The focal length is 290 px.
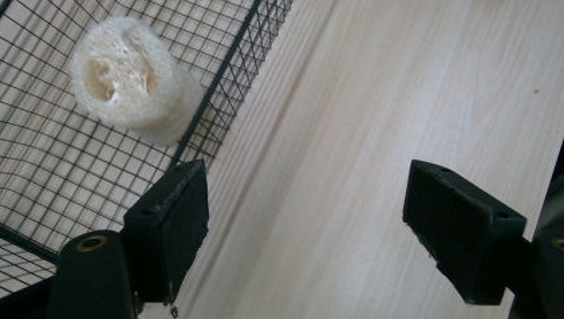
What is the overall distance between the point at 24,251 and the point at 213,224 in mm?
152

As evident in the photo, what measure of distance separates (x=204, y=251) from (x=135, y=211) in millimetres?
173

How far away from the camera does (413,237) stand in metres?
0.226

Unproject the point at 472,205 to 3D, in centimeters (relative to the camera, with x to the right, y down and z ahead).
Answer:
(4.6, 1.1, 7.0)

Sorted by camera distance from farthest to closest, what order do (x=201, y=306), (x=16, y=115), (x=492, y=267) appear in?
(x=16, y=115)
(x=201, y=306)
(x=492, y=267)

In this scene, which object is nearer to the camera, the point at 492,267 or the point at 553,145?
the point at 492,267

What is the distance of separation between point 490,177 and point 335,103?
138 mm

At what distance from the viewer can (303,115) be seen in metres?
0.241

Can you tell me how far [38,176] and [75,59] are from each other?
13.1 cm

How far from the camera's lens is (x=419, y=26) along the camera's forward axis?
0.252 meters

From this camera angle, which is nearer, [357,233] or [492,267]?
[492,267]

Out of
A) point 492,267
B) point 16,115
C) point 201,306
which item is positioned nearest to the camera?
point 492,267

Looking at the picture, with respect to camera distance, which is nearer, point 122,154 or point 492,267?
point 492,267

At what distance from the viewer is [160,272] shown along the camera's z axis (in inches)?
2.63

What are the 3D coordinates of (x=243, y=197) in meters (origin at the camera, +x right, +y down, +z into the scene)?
(-0.031, 0.030, 0.232)

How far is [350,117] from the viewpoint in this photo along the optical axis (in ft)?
0.790

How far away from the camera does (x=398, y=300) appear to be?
21.9 centimetres

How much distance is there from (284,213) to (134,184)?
4.89 inches

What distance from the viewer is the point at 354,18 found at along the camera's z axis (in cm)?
25.4

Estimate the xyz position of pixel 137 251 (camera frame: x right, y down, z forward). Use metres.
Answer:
(-0.033, 0.021, 0.066)

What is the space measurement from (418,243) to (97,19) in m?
0.332

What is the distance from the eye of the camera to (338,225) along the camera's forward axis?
22.8cm

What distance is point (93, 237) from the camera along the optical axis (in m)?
0.064
